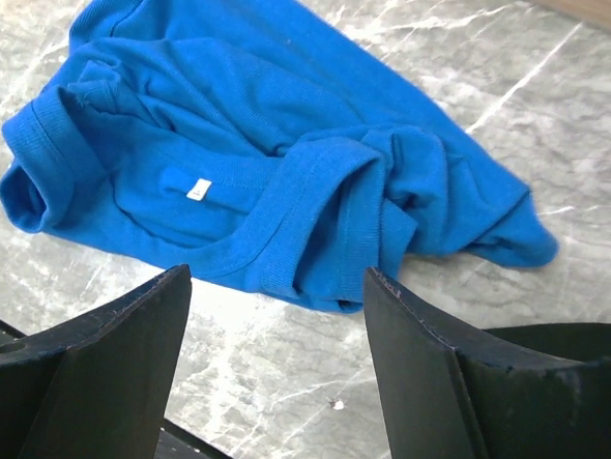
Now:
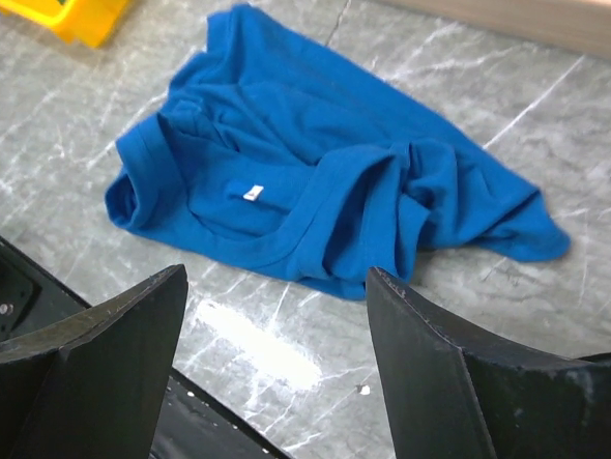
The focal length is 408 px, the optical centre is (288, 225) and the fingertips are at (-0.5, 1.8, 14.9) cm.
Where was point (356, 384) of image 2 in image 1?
[329, 400]
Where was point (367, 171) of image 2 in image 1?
[346, 176]
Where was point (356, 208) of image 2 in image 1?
[330, 214]
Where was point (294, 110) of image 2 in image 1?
[244, 80]
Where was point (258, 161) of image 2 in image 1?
[201, 145]
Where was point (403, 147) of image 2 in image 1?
[384, 138]
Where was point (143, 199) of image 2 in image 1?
[53, 199]
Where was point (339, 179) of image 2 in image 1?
[313, 183]
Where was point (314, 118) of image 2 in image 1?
[270, 92]
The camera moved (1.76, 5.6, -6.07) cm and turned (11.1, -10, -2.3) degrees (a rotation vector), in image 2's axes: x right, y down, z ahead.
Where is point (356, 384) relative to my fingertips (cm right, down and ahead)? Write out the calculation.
Same point in image 1: (329, 400)
Lens distortion: small
With the camera's turn undone = (329, 400) rotated by (-11.1, 10, 2.3) degrees = (402, 515)
Disparity in y = 515 - 384 = 131 px
Pixels from centre = 515 - 225 = 290 px
Depth = (focal length · move down - pixels from centre · move ahead) / disparity = (408 · 5.6 - 290 · (-6.07)) / 131 = (2284.8 - (-1760.3)) / 131 = 4045.1 / 131 = 30.9 cm
Right of the camera = (x - centre x) · depth / focal length = (356 - 288) · 30.9 / 408 = 5.1 cm
Down from the camera = (y - centre y) · depth / focal length = (384 - 225) · 30.9 / 408 = 12.0 cm
Offset = (right, down, depth) - fingertips = (5.1, 12.0, 30.9) - (-0.5, 1.8, 14.9) = (5.6, 10.2, 16.0) cm
Would the fingertips close on that exact spot? no
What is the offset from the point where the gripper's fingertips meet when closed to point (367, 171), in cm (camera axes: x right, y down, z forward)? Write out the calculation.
Same point in image 1: (346, 176)
Lens distortion: small
With the camera's turn undone = (346, 176) rotated by (-11.1, 10, 2.3) degrees = (421, 259)
Disparity in y = 259 - 171 = 88 px
Pixels from centre = 259 - 225 = 34 px
Depth = (focal length · move down - pixels from centre · move ahead) / disparity = (408 · 5.6 - 34 · (-6.07)) / 88 = (2284.8 - (-206.38)) / 88 = 2491.18 / 88 = 28.3 cm
Right of the camera = (x - centre x) · depth / focal length = (367 - 288) · 28.3 / 408 = 5.5 cm
Down from the camera = (y - centre y) · depth / focal length = (171 - 225) · 28.3 / 408 = -3.7 cm
Offset = (right, down, depth) - fingertips = (5.5, -3.7, 28.3) - (-0.5, 1.8, 14.9) = (6.0, -5.5, 13.4) cm
Would the fingertips close on that exact spot? no
